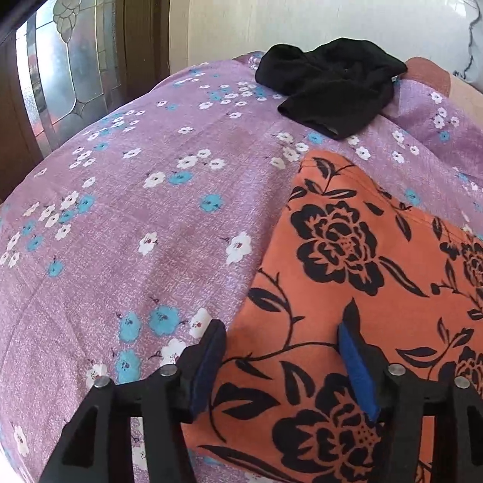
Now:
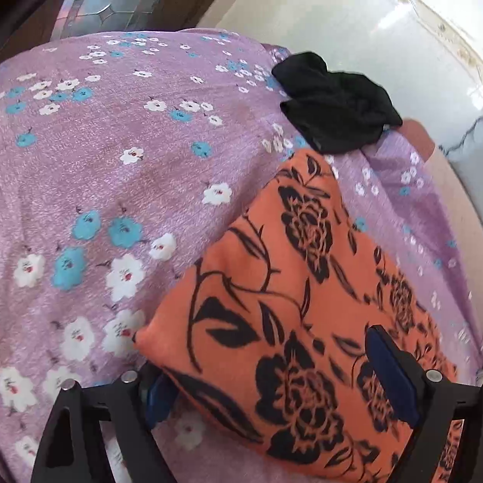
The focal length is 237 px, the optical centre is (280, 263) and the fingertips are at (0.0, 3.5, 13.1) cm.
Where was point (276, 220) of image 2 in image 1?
[292, 259]
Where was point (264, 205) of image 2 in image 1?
[277, 247]
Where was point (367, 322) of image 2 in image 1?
[440, 316]
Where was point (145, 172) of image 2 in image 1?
[163, 256]
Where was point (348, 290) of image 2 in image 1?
[411, 287]
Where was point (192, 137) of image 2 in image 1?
[198, 195]
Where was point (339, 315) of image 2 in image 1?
[402, 324]
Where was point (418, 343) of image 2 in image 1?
out of view
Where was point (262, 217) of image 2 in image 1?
[276, 262]
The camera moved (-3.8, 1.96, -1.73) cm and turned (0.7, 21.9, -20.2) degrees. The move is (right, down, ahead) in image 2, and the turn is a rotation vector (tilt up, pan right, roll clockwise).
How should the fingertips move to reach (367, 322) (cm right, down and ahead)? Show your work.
Match in image 1: (440, 316)
Lens distortion: too large to triangulate
Estimated depth: about 19.0 cm
Right of the camera: about 7.5 cm
Down from the camera: about 5.0 cm
Offset = (right, down, depth) - fingertips = (7.5, 5.0, 19.0) - (0.0, 3.5, 13.1) = (7.5, 1.5, 5.9) cm
Between the fingers? no
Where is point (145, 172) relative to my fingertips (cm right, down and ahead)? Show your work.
Match in image 1: (163, 256)
Lens distortion: too large to triangulate
Estimated depth: about 13.6 cm
Right of the camera: about -9.3 cm
Down from the camera: about -6.3 cm
Offset = (right, down, depth) - fingertips = (-9.3, -6.3, 13.6) - (0.0, 3.5, 13.1) = (-9.3, -9.8, 0.5) cm
Between the fingers? no
